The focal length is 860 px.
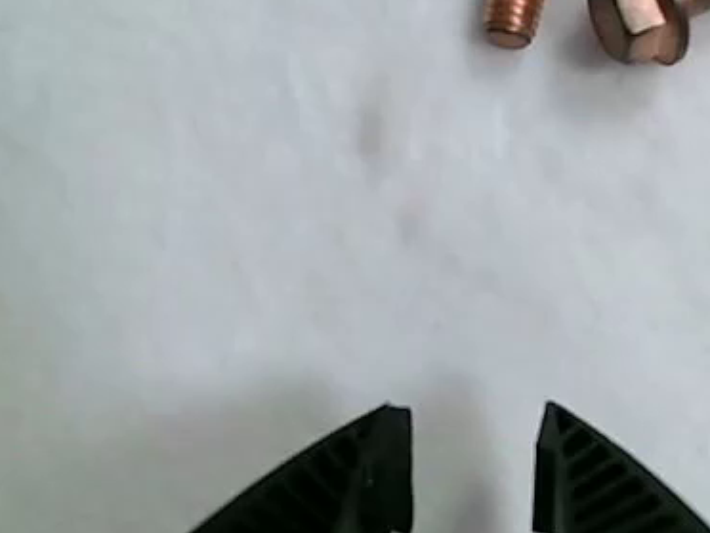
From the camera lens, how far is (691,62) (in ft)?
0.457

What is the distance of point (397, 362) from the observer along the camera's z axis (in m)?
0.140

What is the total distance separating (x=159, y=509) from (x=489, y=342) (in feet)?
0.199

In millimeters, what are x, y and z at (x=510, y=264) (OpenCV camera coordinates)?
(25, 0, 139)

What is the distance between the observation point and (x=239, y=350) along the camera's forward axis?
0.146m

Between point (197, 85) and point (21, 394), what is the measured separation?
2.38 inches

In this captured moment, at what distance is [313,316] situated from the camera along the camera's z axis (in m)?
0.145

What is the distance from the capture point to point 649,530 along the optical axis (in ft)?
0.321

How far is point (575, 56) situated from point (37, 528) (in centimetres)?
11.9

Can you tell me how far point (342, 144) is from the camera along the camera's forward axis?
0.149 metres

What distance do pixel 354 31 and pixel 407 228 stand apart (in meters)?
0.036

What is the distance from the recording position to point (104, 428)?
0.487ft

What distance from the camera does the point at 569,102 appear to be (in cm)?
14.2

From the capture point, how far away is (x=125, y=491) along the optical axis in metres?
0.146

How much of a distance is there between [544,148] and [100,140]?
77 millimetres

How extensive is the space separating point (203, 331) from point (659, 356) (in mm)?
75

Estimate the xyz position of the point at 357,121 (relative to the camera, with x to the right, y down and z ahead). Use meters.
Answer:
(0.001, -0.025, 0.149)

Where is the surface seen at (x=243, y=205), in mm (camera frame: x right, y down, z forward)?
(-19, -10, 151)
